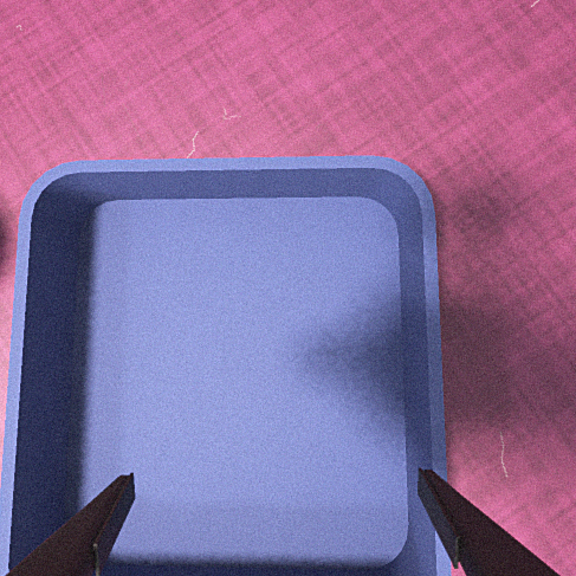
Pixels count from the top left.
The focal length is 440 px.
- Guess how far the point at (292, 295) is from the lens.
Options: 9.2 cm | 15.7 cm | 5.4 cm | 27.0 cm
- 27.0 cm
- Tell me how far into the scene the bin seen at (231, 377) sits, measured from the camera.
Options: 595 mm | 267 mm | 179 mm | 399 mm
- 267 mm
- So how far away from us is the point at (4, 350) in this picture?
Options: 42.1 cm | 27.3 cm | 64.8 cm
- 27.3 cm
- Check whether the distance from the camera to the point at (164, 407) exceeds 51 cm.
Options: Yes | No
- No
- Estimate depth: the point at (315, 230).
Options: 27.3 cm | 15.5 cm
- 27.3 cm
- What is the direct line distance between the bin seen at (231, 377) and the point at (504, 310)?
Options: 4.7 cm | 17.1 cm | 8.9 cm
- 17.1 cm
